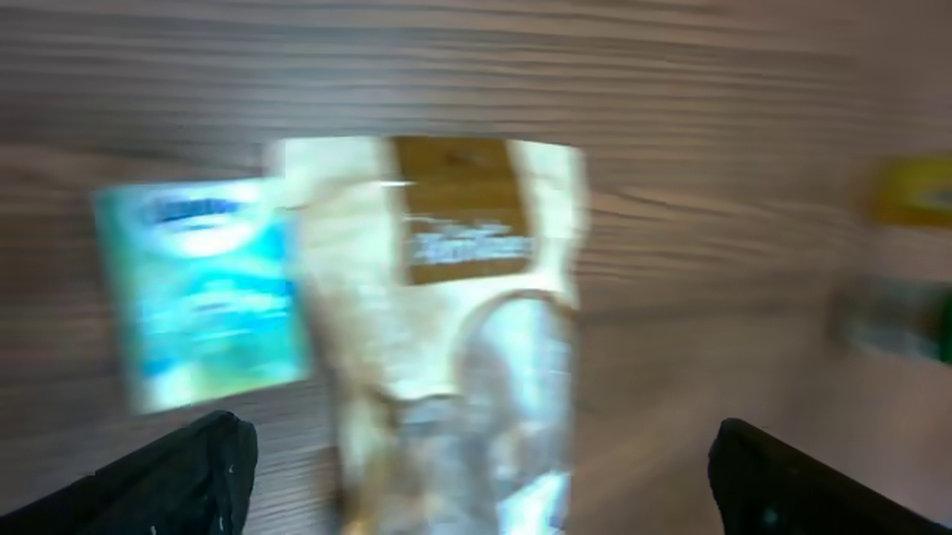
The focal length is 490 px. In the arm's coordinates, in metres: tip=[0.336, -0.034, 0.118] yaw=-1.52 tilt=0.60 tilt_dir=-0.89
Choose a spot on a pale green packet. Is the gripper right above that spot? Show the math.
Pale green packet: at (194, 237)
Spot straight below the gripper: (345, 328)
Gap right in the picture ~ -0.048 m
Gap up in the picture ~ 0.036 m
Picture right, in the arm's axes = (cos(yaw), sin(yaw)) = (cos(-1.52), sin(-1.52)) = (0.051, -0.999)
Picture up, in the arm's axes = (-sin(yaw), cos(yaw)) = (0.999, 0.051)
Move = gap right * picture right + gap up * picture up = -0.048 * (0.051, -0.999) + 0.036 * (0.999, 0.051) = (0.034, 0.050) m
Goal = tip + move = (0.336, -0.034) + (0.034, 0.050) = (0.370, 0.016) m
Length of the move = sqrt(0.034**2 + 0.050**2) = 0.060 m
Lined up (within 0.02 m)? 0.060 >= 0.02, so no
